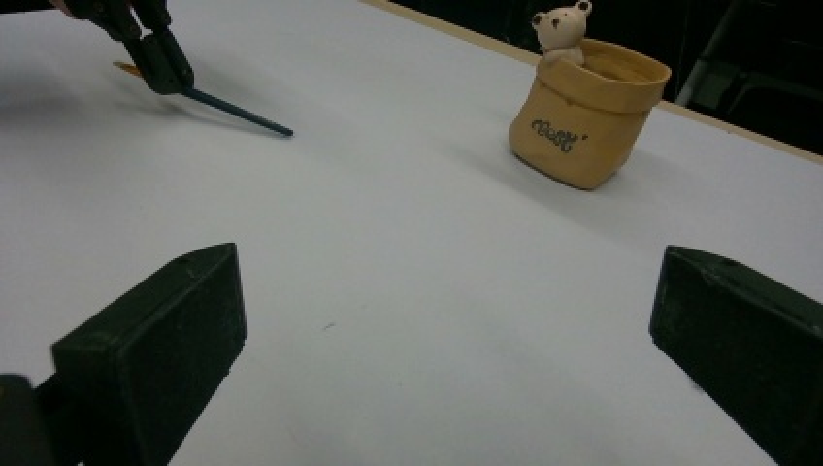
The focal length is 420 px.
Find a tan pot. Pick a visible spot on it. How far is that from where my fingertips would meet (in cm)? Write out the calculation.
Where the fingertips would meet: at (443, 264), depth ≈ 11.2 cm
Tan pot: at (575, 129), depth ≈ 26.4 cm
Forward = object depth - fingertip depth = 26.4 - 11.2 = 15.2 cm
Right of the fingertips ≈ 9.5 cm
Down from the fingertips ≈ -7.4 cm
Straight-line distance = sqrt(forward^2 + right^2 + down^2) = sqrt(15.2^2 + 9.5^2 + (-7.4)^2) = 19.4 cm
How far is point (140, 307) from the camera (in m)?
0.062
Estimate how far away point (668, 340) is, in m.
0.087
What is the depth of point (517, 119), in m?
0.302
